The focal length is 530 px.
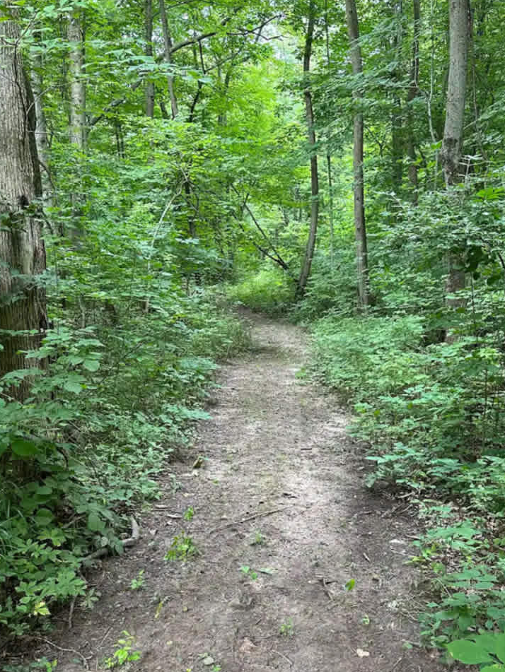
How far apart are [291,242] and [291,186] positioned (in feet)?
6.66

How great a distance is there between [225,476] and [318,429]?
1.88 m

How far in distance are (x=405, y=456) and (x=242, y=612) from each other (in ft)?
6.89

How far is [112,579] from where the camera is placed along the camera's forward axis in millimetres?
3655

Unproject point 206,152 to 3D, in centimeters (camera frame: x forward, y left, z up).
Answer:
(997, 76, 314)

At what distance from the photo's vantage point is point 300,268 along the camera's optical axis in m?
19.0

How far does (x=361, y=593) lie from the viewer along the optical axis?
3412 mm

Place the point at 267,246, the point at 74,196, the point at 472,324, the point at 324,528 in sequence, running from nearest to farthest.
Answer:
the point at 324,528
the point at 472,324
the point at 74,196
the point at 267,246

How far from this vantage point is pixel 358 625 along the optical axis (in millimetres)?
3104

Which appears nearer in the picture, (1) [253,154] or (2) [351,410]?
(2) [351,410]

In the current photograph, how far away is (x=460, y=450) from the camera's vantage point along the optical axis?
502cm

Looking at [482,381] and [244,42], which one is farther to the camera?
[244,42]

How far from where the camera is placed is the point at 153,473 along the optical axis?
5284 mm

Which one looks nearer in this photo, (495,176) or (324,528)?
(324,528)

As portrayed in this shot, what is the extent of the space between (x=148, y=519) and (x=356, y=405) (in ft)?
11.0

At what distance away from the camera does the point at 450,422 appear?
17.2 ft

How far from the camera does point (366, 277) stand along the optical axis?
11.9m

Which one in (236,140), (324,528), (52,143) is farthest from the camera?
(236,140)

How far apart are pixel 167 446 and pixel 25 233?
2758mm

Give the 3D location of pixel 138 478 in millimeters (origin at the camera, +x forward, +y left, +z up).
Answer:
(5004, 1086, -1382)

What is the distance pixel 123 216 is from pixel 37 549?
5149mm

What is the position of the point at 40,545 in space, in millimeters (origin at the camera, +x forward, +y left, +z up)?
(3555, 1447, -1442)

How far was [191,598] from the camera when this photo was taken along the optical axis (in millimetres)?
3440
